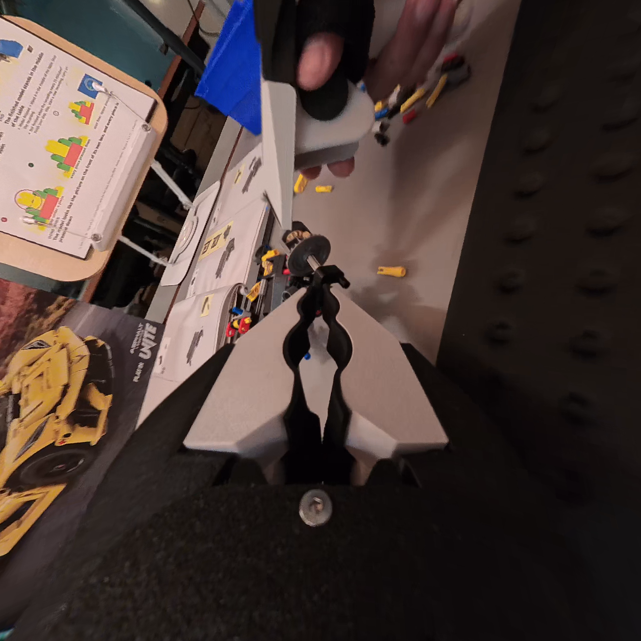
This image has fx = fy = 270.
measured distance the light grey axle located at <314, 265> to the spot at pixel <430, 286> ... 2.6 in
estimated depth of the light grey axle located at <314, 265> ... 6.0 in
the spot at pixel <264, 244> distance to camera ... 12.0 in
